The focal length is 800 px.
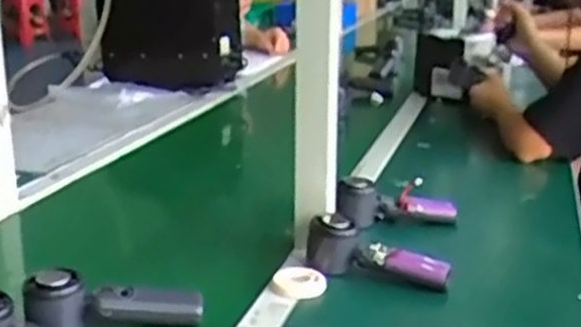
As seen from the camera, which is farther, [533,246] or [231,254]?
[231,254]

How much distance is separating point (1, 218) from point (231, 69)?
0.860 m

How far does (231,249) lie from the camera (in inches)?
43.94

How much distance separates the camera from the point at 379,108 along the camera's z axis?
179.3 cm

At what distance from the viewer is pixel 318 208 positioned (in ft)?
3.021

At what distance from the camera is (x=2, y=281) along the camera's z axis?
3.555 ft

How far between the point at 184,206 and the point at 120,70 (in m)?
0.344

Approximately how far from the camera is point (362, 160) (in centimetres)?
187.0

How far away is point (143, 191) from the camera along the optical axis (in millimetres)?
1794

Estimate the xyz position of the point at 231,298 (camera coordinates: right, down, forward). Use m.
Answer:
(-0.078, 0.180, 1.065)

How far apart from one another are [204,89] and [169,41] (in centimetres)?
12.7

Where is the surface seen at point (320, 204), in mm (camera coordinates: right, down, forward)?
(35, 47, 915)

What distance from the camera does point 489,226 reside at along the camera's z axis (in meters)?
1.094

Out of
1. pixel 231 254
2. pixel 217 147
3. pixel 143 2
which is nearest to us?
pixel 231 254

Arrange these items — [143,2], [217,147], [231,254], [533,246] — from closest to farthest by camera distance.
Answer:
[533,246]
[231,254]
[143,2]
[217,147]

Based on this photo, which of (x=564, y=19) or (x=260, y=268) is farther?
(x=564, y=19)

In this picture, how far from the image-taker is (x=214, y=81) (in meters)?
1.799

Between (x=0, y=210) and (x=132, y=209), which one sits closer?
(x=0, y=210)

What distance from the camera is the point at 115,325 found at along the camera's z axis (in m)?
0.754

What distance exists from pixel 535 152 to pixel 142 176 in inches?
34.03

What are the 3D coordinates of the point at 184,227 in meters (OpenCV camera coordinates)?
(-0.249, 0.150, 1.875)

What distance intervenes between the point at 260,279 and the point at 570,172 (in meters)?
0.545

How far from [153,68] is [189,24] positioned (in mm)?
161
